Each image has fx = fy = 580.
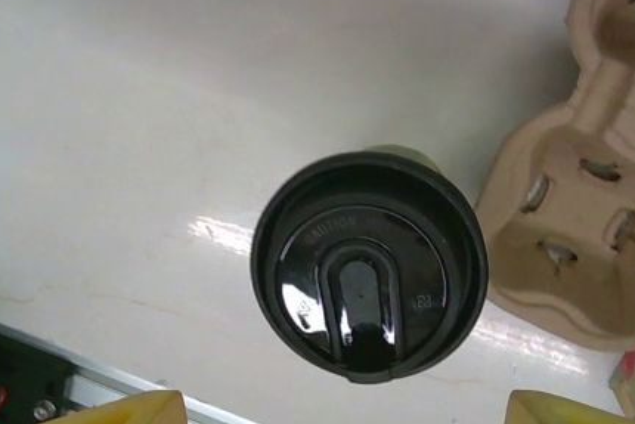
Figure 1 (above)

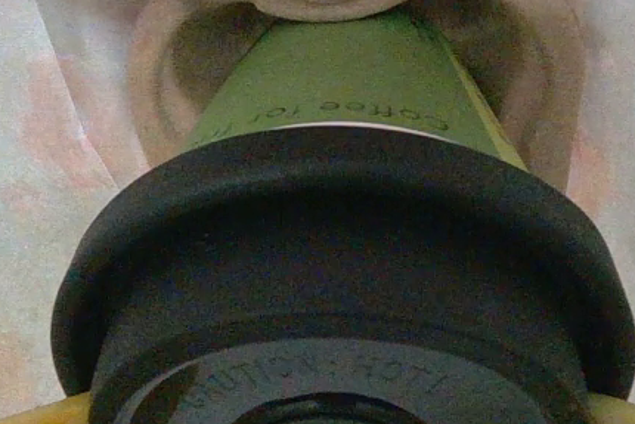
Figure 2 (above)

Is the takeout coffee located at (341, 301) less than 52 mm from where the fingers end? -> Yes
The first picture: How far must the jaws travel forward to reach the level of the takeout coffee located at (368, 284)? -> 101 mm
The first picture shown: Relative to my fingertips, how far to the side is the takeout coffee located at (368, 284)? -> 8 mm to the right
